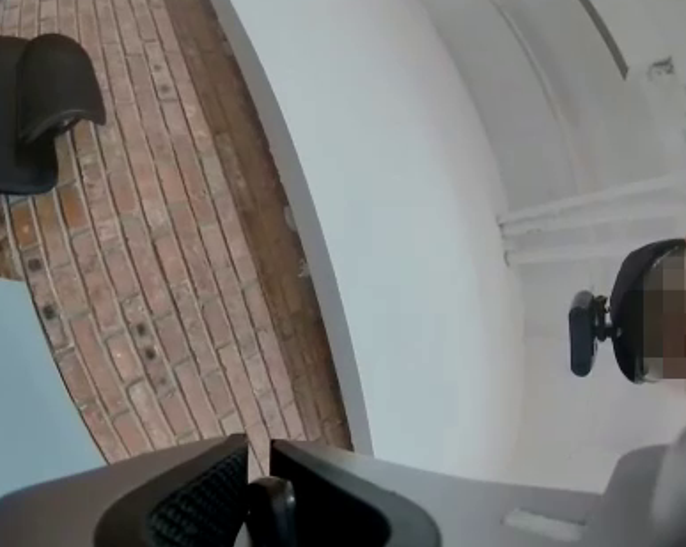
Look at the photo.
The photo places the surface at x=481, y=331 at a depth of 128.7 cm.
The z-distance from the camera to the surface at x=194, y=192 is 58.8 cm.
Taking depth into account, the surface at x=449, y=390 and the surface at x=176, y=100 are 135.6 cm apart.
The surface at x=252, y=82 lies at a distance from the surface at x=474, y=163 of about 124.8 cm.
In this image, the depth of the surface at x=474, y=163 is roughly 147.2 cm.
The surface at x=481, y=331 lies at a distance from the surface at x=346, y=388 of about 83.9 cm.
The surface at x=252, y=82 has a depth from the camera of 67.0 cm.
